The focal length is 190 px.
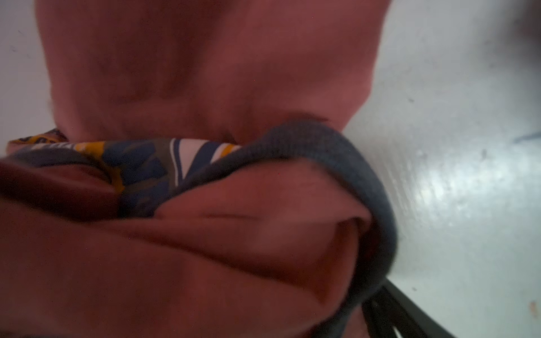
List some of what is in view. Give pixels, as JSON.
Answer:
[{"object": "grey-blue trim band", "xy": [336, 140]}]

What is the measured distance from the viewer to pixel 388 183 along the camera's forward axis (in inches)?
3.25

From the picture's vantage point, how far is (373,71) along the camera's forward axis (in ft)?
0.23

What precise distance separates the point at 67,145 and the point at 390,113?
0.16m

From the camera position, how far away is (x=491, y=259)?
0.08m

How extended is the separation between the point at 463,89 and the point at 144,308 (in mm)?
117

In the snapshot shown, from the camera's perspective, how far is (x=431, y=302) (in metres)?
0.10

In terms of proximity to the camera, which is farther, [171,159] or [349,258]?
[171,159]

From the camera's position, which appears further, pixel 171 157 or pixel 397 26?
pixel 171 157

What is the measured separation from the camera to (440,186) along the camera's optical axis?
77mm

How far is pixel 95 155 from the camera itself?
0.326ft

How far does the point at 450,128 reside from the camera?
6.9 centimetres

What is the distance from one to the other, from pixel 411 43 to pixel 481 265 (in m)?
0.09

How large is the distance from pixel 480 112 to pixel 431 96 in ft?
0.05

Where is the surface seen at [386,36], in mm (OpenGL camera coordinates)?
(39, 42, -65)

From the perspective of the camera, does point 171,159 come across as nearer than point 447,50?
No

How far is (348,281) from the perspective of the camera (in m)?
0.07

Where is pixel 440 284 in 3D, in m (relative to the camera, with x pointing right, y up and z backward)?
(0.081, -0.053, -0.091)
